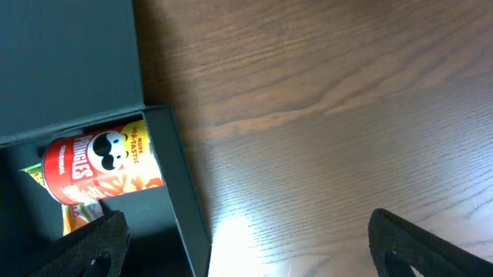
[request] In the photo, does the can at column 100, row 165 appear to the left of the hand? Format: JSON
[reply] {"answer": true}
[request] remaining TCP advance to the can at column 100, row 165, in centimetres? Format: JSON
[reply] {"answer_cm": 11.2}
